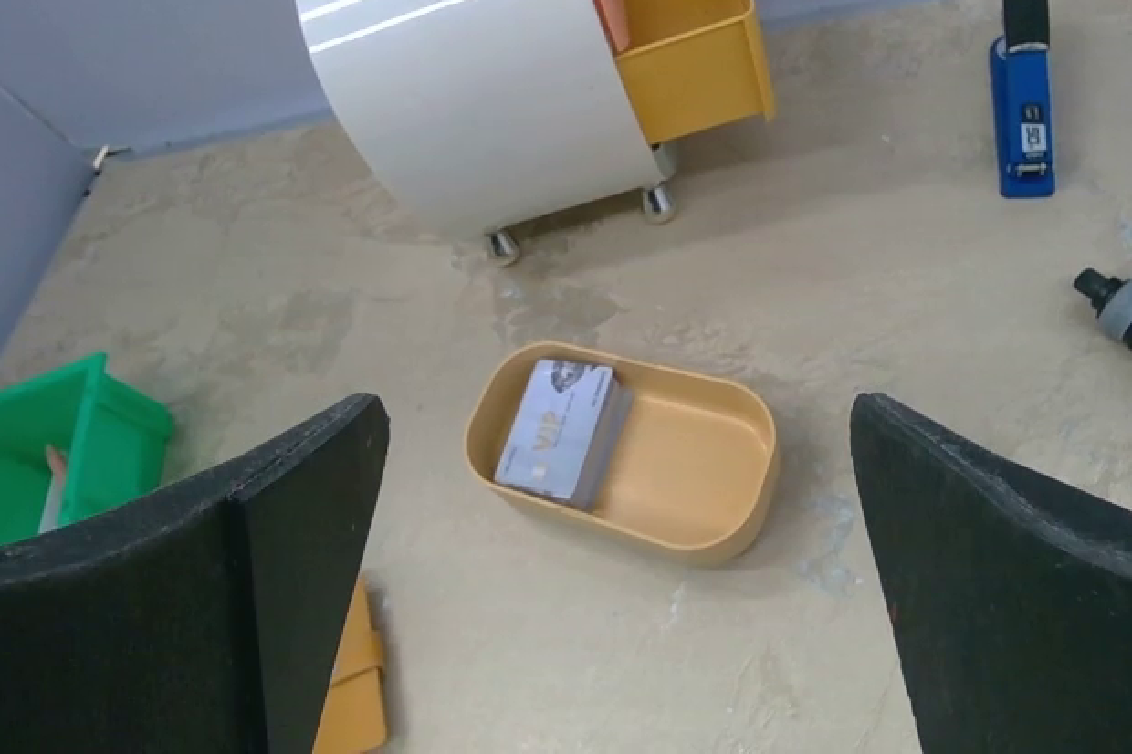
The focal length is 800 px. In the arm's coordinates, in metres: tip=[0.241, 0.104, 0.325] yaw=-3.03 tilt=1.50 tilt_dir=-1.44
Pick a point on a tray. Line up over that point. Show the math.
Tray: pixel (687, 488)
Spot straight below the gripper: (802, 700)
Error right in the image ~ -0.053 m
Error up in the image ~ 0.119 m
Image right, in the arm's axes = (cos(yaw), sin(yaw)) = (cos(-3.03), sin(-3.03)) = (-0.994, -0.111)
Image up, in the arm's axes = (-sin(yaw), cos(yaw)) = (0.111, -0.994)
Move = error right * image right + error up * image up = -0.053 * (-0.994, -0.111) + 0.119 * (0.111, -0.994) = (0.066, -0.112) m
Goal = tip + move = (0.241, 0.104) + (0.066, -0.112) = (0.307, -0.008) m
Length of the move = sqrt(0.066**2 + (-0.112)**2) = 0.130 m
Lined up to begin with (within 0.02 m)? 0.130 >= 0.02, so no
